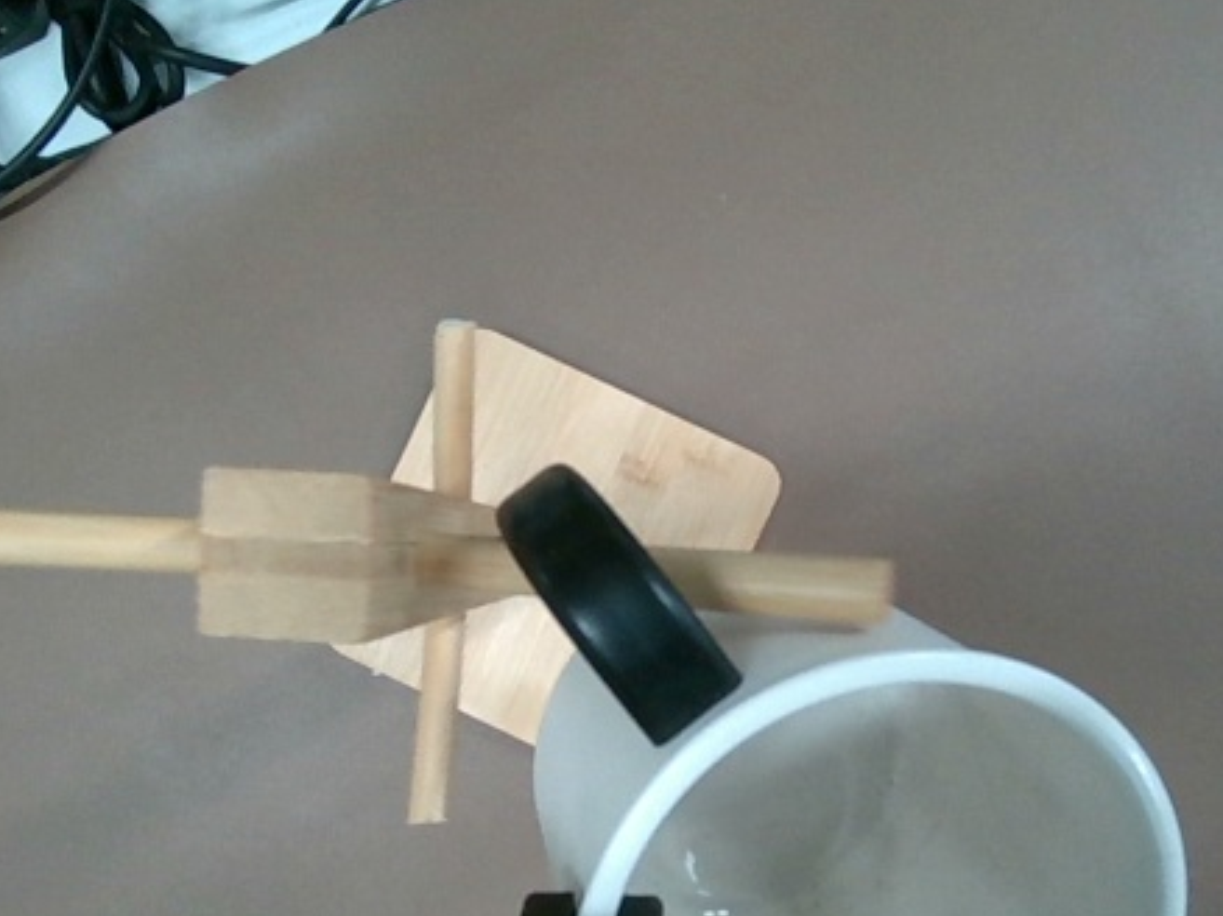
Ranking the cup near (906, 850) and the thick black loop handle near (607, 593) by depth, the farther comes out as the cup.
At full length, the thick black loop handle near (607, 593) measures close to 4.2 cm.
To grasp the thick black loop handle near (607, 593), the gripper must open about 1.6 cm.
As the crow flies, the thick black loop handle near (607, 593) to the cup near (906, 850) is 10.9 cm.
